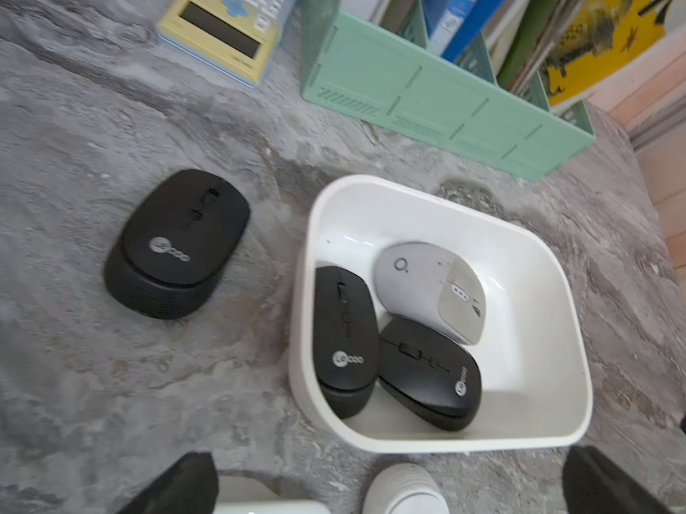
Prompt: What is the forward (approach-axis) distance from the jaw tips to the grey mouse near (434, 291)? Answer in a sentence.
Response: The forward distance from the fingertips along the gripper's axis to the grey mouse near (434, 291) is 182 mm.

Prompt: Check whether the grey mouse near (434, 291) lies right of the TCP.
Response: Yes.

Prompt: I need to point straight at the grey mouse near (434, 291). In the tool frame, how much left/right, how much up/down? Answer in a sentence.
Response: In the gripper's frame, pointing the fingers straight at the grey mouse near (434, 291) calls for a shift of 35 mm to the right and 68 mm down.

